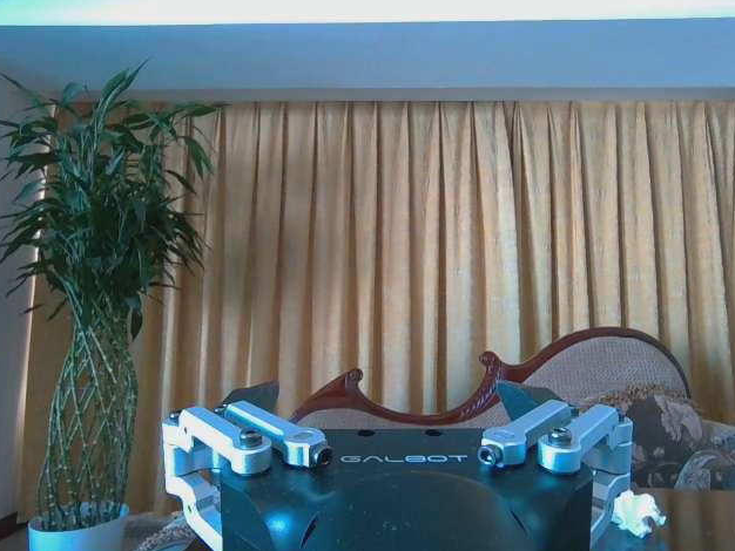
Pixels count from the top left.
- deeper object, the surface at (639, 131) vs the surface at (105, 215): surface at (639, 131)
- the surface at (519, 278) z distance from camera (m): 2.44
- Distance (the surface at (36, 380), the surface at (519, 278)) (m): 2.64
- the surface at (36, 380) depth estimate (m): 2.45
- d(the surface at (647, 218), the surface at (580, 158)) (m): 0.49
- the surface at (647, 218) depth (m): 2.52
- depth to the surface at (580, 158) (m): 2.59
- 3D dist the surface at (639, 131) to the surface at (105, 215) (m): 2.72
